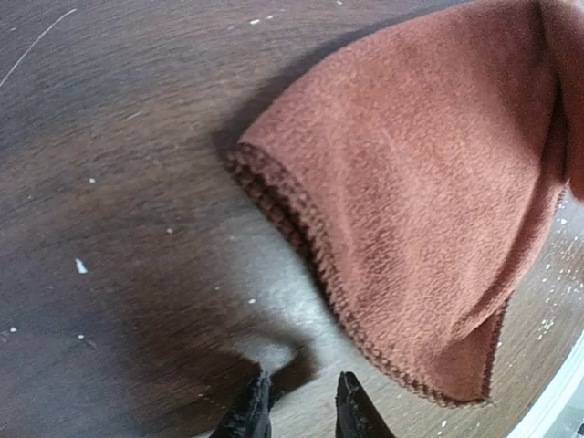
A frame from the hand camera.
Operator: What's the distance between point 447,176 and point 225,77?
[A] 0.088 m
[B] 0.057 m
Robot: A
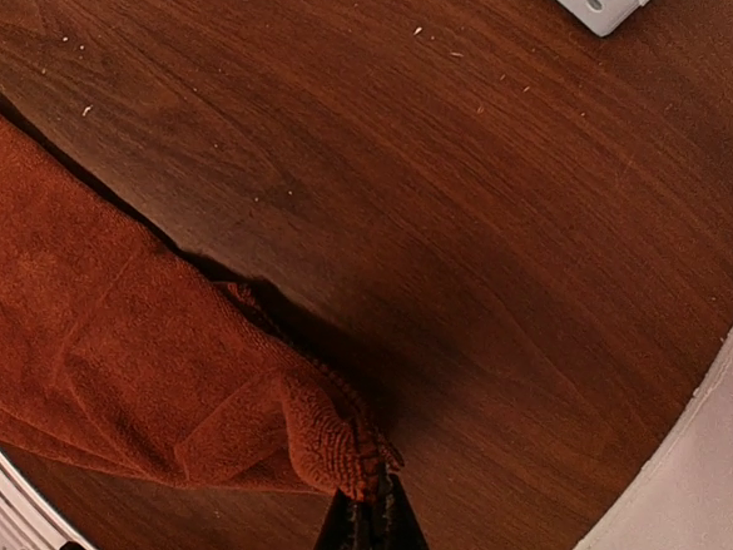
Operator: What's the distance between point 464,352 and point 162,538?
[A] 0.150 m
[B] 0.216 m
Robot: B
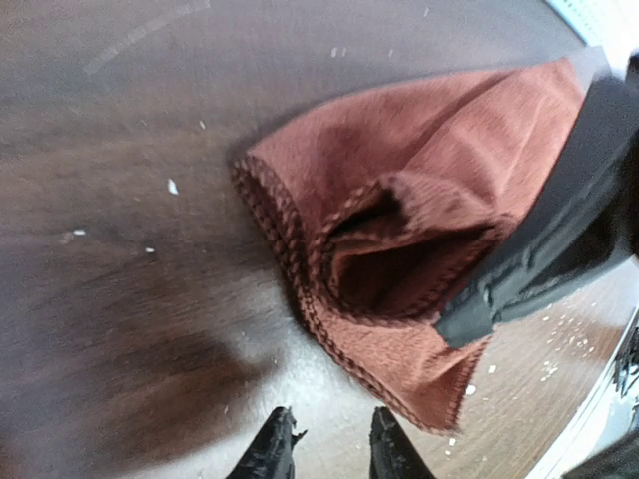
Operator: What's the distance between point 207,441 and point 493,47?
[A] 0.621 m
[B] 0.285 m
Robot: B
